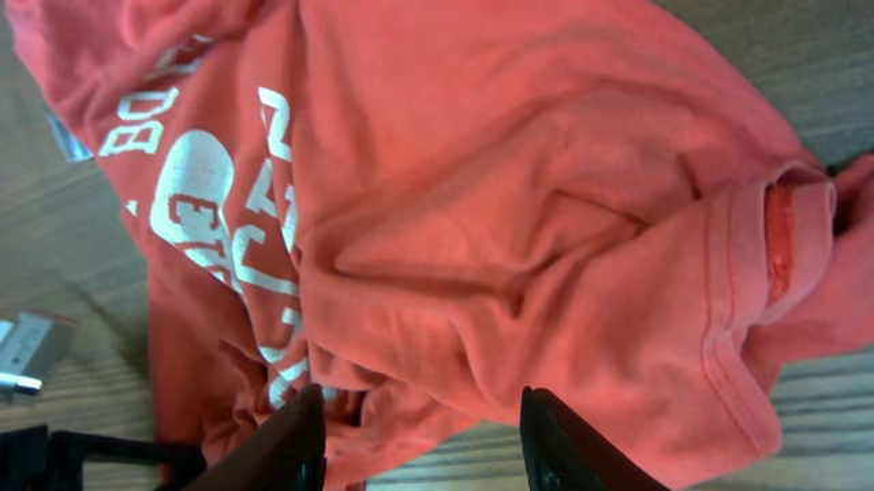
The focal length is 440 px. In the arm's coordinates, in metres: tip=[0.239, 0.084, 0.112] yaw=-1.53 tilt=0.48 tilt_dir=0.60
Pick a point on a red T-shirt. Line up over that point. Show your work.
Red T-shirt: pixel (474, 199)
Where the gripper would land: (500, 314)
Error right in the picture ≈ -0.013 m
Error up in the picture ≈ 0.054 m
Picture right, in the arm's axes = (cos(yaw), sin(yaw)) = (cos(-1.53), sin(-1.53)) = (0.041, -0.999)
Picture up, in the arm's axes = (-sin(yaw), cos(yaw)) = (0.999, 0.041)
Move = error right * picture right + error up * picture up = -0.013 * (0.041, -0.999) + 0.054 * (0.999, 0.041) = (0.053, 0.015) m
Target = tip + move = (0.239, 0.084) + (0.053, 0.015) = (0.292, 0.099) m
Distance to move = sqrt(0.053^2 + 0.015^2) = 0.055 m
Already lined up (within 0.02 m)? 0.055 >= 0.02, so no
